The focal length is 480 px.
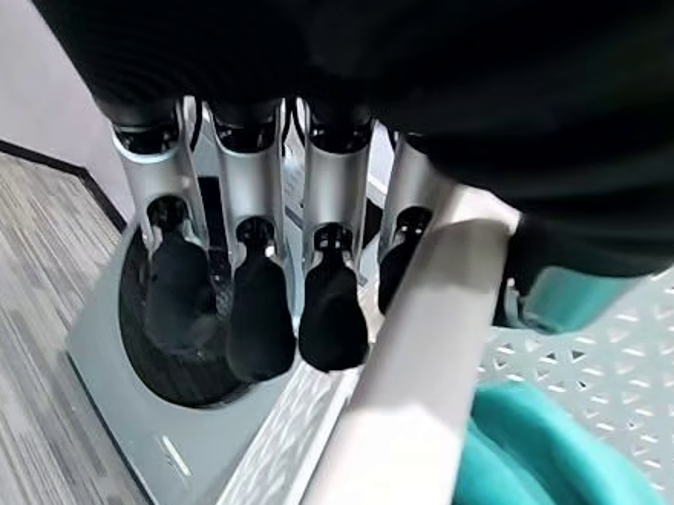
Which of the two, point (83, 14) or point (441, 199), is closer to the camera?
point (83, 14)

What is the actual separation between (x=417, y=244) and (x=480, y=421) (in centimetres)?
9.6

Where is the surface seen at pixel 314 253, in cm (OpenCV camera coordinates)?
(-0.6, 0.0, 12.3)

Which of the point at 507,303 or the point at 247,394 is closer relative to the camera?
the point at 507,303

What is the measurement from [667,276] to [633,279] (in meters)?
0.127

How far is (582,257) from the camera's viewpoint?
8.8cm

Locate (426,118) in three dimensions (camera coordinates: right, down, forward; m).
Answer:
(0.012, -0.018, 0.067)

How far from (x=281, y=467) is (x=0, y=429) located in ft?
3.039

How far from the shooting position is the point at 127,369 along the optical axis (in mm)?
866

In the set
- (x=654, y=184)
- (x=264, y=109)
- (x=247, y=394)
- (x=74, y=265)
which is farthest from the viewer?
(x=74, y=265)

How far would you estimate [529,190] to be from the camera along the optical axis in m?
0.071

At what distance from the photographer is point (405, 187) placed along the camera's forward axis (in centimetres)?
11.4

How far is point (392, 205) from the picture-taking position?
0.394 ft

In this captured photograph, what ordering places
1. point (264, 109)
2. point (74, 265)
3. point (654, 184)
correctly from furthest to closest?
point (74, 265), point (264, 109), point (654, 184)

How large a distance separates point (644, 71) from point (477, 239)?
0.057 m

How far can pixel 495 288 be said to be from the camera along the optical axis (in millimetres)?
97

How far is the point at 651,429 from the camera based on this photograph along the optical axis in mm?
226

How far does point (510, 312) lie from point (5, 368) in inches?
41.40

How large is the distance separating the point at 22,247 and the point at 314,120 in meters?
1.272

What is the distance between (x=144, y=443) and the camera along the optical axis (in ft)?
2.750

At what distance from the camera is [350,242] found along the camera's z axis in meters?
0.124

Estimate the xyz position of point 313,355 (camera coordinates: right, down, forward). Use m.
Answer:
(-0.006, 0.025, 0.112)

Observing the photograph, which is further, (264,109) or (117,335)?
(117,335)
